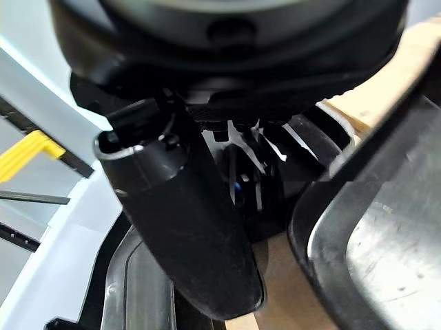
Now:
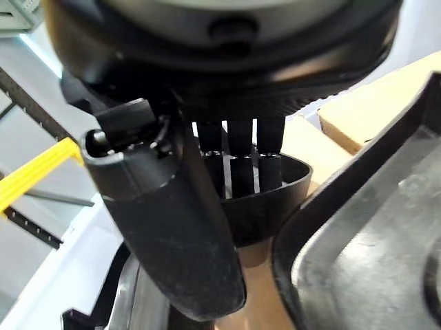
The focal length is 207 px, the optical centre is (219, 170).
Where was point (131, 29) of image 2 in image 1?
on the gripper
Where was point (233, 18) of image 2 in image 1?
on the gripper
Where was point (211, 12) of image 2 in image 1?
on the gripper
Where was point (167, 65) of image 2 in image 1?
on the gripper
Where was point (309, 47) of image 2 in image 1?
on the gripper
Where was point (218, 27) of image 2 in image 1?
on the gripper
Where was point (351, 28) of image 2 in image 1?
on the gripper
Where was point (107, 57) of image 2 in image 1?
on the gripper
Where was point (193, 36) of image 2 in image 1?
on the gripper
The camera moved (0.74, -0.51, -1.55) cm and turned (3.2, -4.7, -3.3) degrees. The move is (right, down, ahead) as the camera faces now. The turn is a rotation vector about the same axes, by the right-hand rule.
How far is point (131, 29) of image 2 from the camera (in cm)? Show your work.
In image 1: it moves with the camera, so can't triangulate
Depth ~ 4.3 cm
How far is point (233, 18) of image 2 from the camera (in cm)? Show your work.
In image 1: it moves with the camera, so can't triangulate
Depth ~ 4.3 cm
